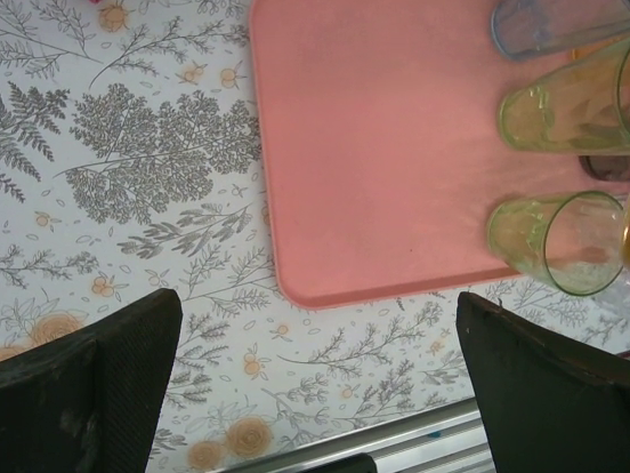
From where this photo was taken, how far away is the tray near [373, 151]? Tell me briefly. About 39.2 cm.
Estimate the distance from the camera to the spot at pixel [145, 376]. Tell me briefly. Approximately 11.8 cm.
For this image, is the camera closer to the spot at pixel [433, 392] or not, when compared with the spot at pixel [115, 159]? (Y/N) N
